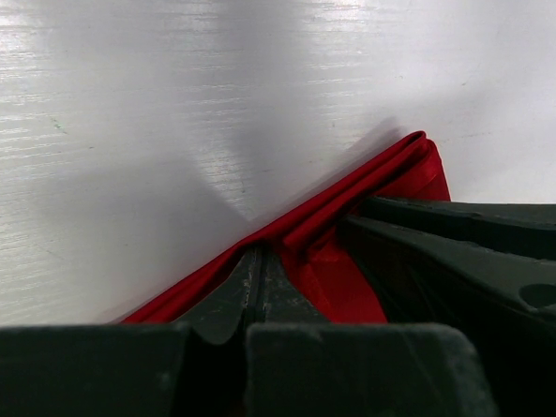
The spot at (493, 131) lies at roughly 18.2 cm from the camera.
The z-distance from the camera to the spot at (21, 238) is 11.4 cm.
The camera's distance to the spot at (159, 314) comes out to 14.1 cm.
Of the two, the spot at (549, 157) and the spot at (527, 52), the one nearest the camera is the spot at (527, 52).
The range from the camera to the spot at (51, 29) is 9.6 cm.
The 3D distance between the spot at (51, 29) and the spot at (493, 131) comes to 18.8 cm.
